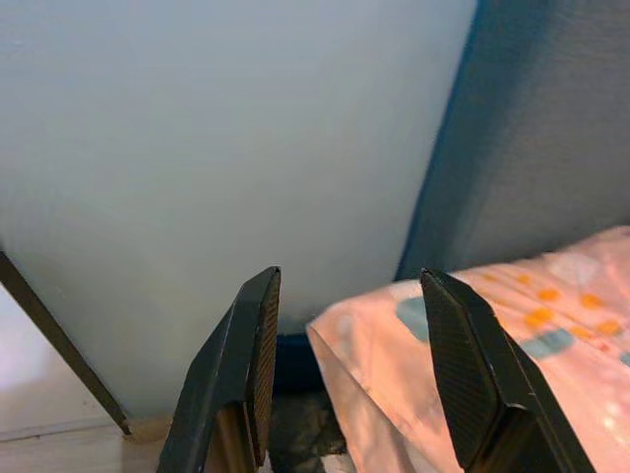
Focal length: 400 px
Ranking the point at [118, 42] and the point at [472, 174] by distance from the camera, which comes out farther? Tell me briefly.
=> The point at [472, 174] is further away.
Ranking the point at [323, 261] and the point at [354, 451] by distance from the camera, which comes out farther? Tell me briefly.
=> The point at [323, 261] is further away.
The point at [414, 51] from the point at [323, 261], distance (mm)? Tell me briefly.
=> I'd say 265 mm.
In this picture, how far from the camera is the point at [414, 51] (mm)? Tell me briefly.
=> It's 332 mm away.
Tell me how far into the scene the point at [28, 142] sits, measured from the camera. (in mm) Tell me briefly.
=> Roughly 328 mm.
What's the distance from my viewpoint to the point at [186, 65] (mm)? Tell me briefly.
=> 306 mm from the camera.
